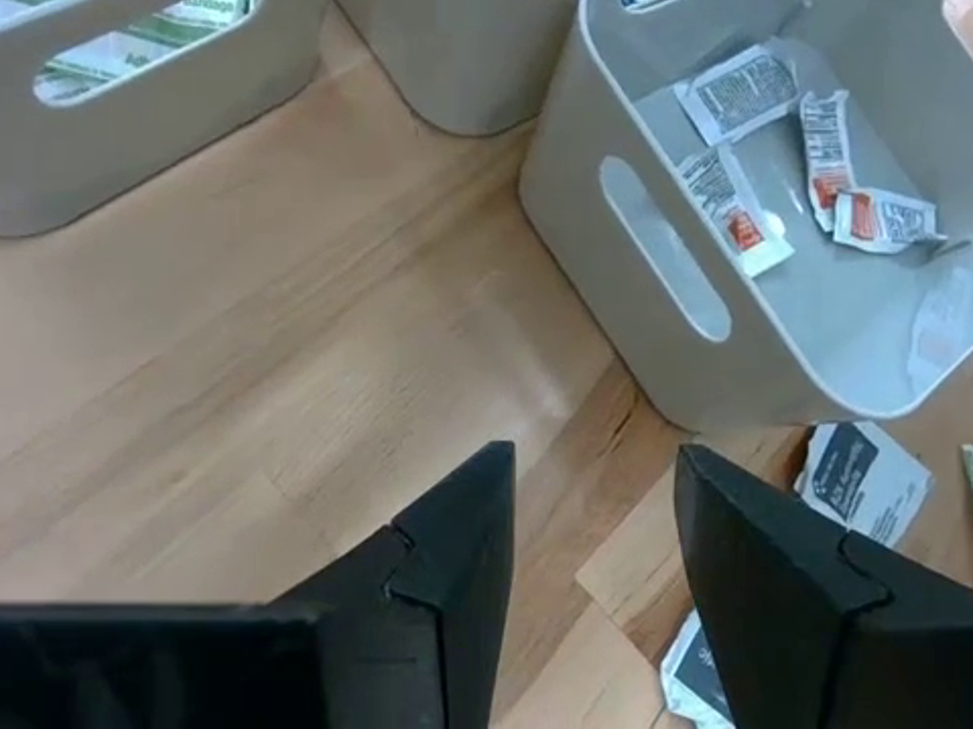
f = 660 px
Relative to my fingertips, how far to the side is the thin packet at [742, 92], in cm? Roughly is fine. That's 8 centimetres right.
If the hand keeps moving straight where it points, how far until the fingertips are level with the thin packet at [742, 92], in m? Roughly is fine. 0.20 metres forward.
